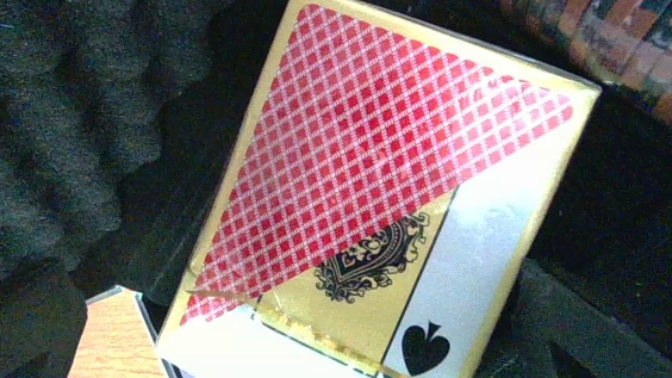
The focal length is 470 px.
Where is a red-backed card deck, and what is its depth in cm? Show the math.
Position in the image: (403, 150)
Endpoints: (227, 169), (513, 280)
Size in pixels = √((513 − 227)² + (280 − 169)²) = 307 px
Physical size ≈ 6.4 cm
Distance from the camera = focal length × physical size ÷ size in pixels = 470 × 6.4 ÷ 307 = 9.8 cm
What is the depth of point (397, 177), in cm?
9.7
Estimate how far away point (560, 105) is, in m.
0.089
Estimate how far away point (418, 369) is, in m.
0.097
